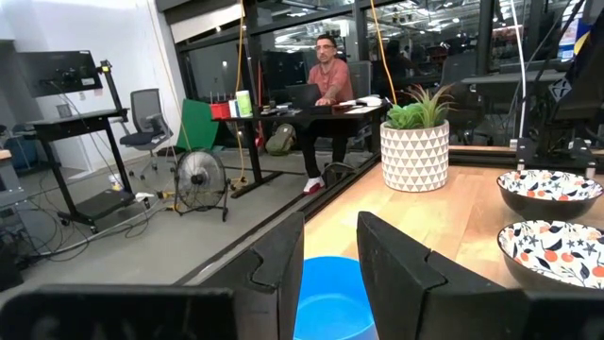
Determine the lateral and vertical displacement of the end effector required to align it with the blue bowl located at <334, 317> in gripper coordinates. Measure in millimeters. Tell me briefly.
Move 22 millimeters to the right and 203 millimeters down.
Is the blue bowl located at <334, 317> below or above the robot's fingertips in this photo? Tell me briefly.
In the photo, the blue bowl located at <334, 317> is below the robot's fingertips.
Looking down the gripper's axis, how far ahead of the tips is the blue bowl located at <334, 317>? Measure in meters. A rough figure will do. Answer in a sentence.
The axial distance from the jaws to the blue bowl located at <334, 317> is 0.16 meters.
